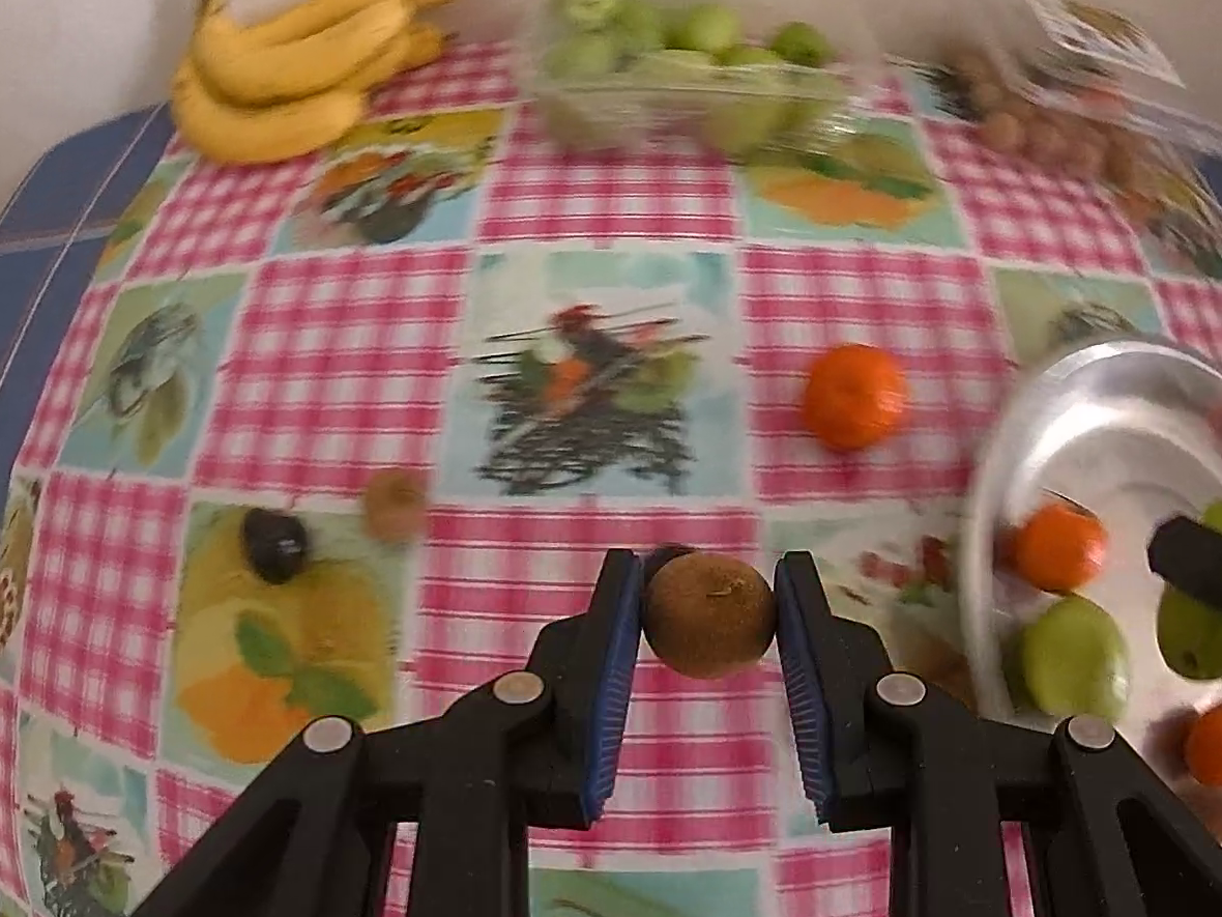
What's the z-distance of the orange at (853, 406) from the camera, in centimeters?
21.6 centimetres

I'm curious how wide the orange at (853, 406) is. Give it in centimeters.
3.8 centimetres

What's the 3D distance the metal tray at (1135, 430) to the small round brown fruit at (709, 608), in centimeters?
24.9 centimetres

